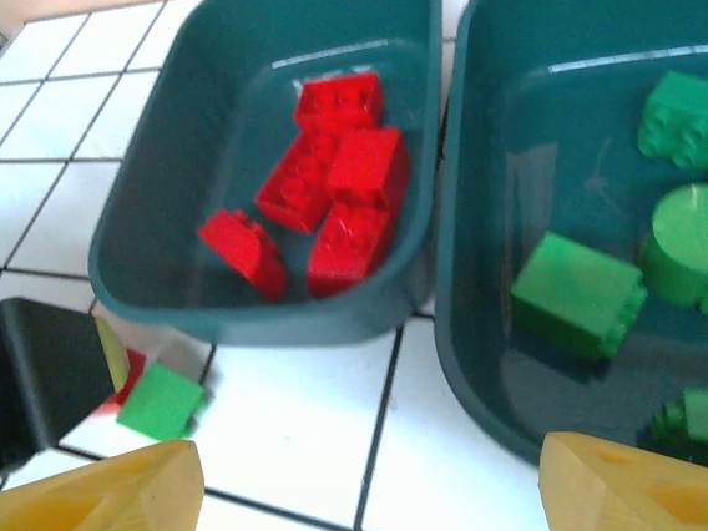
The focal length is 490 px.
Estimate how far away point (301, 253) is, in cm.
27.5
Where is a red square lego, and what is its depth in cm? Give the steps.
Pixel: (370, 173)
Edges: (335, 157), (409, 176)
Size in the image = √((409 − 335)² + (176 − 157)²) = 76 px
Actual size ≈ 4.2 cm
Depth = focal length × actual size ÷ size in the image = 490 × 4.2 ÷ 76 = 27.1 cm
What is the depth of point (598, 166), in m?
0.246
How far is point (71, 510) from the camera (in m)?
0.070
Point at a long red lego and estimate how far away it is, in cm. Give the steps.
Pixel: (237, 238)
Edges: (214, 215), (285, 286)
Size in the image = √((285 − 214)² + (286 − 215)²) = 100 px
Actual size ≈ 5.4 cm
Depth = focal length × actual size ÷ size in the image = 490 × 5.4 ÷ 100 = 26.5 cm
